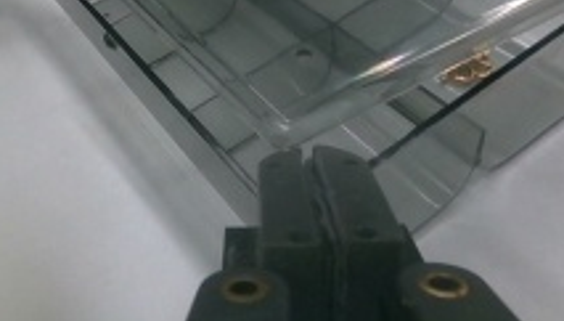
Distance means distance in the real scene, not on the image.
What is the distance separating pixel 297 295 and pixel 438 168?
0.257 ft

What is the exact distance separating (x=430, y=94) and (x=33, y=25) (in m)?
0.180

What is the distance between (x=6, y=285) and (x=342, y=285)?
0.435 ft

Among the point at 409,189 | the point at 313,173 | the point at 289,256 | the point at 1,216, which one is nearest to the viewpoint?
the point at 289,256

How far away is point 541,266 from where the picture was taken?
5.95 inches

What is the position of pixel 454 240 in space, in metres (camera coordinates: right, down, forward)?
(0.047, 0.022, 0.159)

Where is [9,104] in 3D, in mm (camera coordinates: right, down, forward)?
(-109, -22, 224)

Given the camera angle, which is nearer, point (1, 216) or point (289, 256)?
point (289, 256)

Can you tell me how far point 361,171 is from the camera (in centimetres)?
9.6

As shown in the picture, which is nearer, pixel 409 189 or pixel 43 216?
pixel 409 189

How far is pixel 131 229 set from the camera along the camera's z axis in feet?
0.580

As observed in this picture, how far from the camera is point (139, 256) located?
170 millimetres

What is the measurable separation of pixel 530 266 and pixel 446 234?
0.073 feet

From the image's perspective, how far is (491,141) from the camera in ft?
0.506

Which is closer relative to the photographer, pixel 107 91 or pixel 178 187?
pixel 178 187

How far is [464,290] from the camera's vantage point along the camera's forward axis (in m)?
0.069

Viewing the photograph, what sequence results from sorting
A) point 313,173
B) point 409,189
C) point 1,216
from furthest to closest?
point 1,216, point 409,189, point 313,173

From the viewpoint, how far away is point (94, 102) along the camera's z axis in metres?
0.217

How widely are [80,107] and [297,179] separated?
5.81 inches

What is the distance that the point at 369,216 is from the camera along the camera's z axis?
83 mm

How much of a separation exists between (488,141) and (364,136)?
0.041 meters

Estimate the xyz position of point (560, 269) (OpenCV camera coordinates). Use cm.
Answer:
(7.1, 2.8, 15.0)

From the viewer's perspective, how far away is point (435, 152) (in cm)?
13.8
